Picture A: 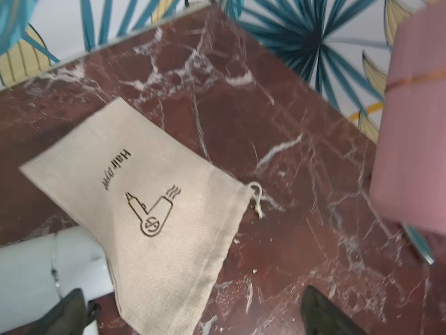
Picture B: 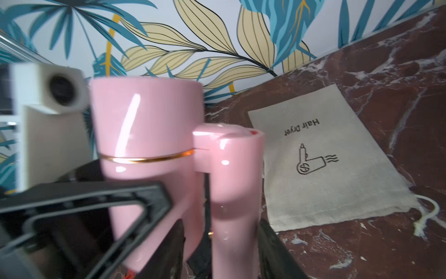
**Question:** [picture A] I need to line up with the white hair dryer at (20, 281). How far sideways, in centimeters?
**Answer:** left: 13.8 centimeters

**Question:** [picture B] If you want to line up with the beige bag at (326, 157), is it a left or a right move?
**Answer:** right

